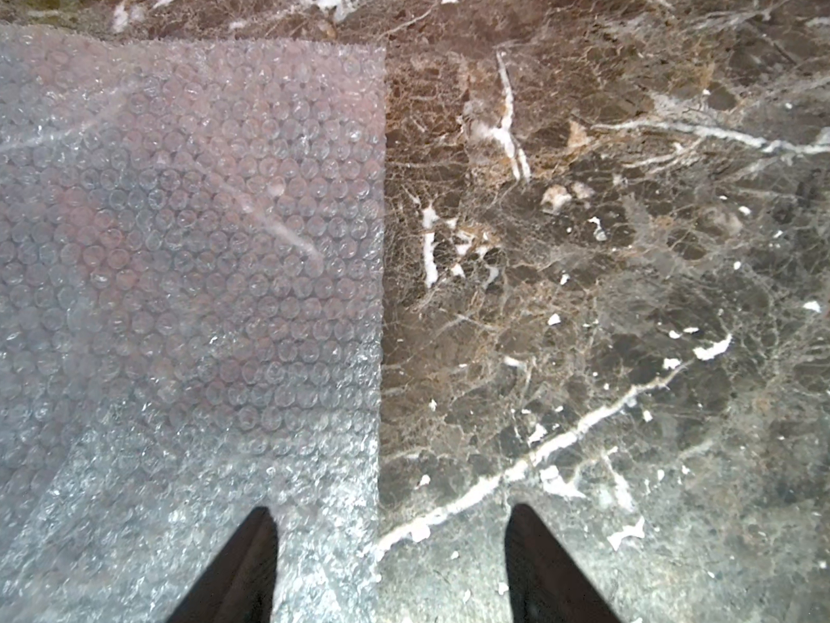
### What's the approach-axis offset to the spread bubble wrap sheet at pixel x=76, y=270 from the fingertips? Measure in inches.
5.1 inches ahead.

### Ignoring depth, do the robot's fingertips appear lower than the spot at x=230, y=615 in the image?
No.

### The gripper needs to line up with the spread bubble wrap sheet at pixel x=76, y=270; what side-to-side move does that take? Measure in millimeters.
It's 150 millimeters left.

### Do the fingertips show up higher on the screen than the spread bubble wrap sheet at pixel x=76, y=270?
No.

